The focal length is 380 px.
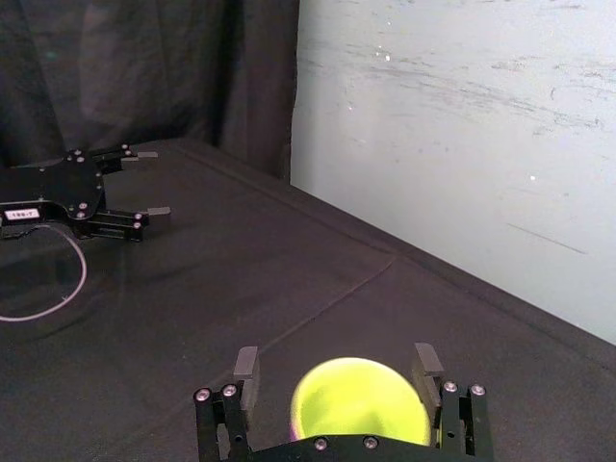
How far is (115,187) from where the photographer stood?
23.17 inches

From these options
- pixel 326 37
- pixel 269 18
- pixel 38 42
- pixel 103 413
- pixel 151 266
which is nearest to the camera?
pixel 103 413

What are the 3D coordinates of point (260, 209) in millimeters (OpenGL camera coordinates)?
(-74, 40, -550)

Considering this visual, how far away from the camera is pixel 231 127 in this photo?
0.841 m

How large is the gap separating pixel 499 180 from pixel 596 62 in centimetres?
20.4

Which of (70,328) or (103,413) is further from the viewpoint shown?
(70,328)

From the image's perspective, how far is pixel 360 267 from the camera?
442 millimetres

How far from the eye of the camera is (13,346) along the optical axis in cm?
32.1

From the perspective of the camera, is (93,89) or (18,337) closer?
(18,337)

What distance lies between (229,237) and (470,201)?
0.446 m

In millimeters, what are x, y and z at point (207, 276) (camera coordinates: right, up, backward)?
(-114, -43, -414)

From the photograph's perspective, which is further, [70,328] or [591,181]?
[591,181]

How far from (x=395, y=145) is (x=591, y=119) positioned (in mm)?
332

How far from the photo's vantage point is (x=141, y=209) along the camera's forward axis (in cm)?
53.3

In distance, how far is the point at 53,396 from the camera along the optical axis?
0.930 ft

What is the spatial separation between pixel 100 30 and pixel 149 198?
0.316 metres

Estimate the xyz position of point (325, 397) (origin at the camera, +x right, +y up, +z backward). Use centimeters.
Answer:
(0.8, -8.9, -20.8)

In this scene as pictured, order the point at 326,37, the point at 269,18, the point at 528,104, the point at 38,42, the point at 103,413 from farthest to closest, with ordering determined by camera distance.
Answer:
the point at 326,37
the point at 269,18
the point at 38,42
the point at 528,104
the point at 103,413

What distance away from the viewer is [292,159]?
1.025m

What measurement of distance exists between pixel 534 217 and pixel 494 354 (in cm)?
36.3

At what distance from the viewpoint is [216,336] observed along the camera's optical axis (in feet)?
1.123

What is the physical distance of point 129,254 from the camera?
1.449 feet

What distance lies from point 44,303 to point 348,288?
30.4 cm
